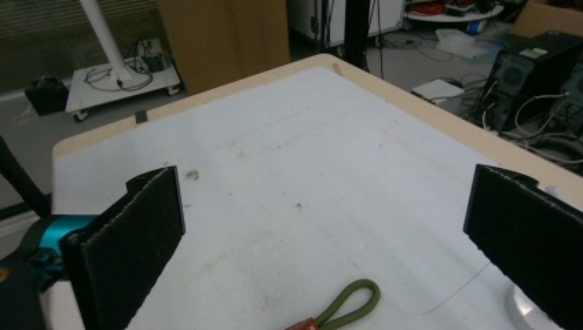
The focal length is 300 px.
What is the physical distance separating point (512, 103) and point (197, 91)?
5.604ft

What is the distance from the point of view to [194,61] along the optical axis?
5.826ft

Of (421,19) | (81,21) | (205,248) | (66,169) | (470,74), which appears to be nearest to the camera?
(205,248)

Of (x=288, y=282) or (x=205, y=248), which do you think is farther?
(x=205, y=248)

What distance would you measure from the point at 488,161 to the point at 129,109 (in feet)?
6.513

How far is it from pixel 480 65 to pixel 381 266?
2.185m

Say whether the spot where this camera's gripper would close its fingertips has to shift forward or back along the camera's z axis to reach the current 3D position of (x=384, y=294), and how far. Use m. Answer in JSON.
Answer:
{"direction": "forward", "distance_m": 0.153}

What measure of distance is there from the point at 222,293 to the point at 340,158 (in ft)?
0.739

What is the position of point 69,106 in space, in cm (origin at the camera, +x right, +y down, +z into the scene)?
(-134.9, -35.1, 180.1)

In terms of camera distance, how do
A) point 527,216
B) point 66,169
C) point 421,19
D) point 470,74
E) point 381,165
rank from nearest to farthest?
point 527,216
point 381,165
point 66,169
point 470,74
point 421,19

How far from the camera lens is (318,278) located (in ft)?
0.923

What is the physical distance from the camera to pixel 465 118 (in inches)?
57.84

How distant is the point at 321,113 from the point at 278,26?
1.555m

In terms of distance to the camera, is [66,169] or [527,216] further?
[66,169]

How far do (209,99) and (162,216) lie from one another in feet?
1.753

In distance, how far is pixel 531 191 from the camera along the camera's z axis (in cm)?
6.6

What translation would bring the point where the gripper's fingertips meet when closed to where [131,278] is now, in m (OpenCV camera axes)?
(-0.042, 0.017, -0.051)

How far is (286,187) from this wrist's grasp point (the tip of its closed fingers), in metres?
0.263

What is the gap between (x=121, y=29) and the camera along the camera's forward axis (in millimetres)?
2102

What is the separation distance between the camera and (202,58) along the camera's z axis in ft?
5.857

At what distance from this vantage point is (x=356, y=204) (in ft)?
1.133

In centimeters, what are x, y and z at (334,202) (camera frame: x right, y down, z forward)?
(5.1, 4.5, 35.0)

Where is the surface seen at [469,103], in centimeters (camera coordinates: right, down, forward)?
(93.2, -31.7, 155.5)

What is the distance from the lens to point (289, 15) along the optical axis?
2.257m

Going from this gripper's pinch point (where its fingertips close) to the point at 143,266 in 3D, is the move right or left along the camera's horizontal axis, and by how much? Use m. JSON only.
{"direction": "left", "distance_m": 0.042}

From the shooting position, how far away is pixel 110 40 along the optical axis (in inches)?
73.27

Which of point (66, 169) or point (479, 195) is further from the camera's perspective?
point (66, 169)
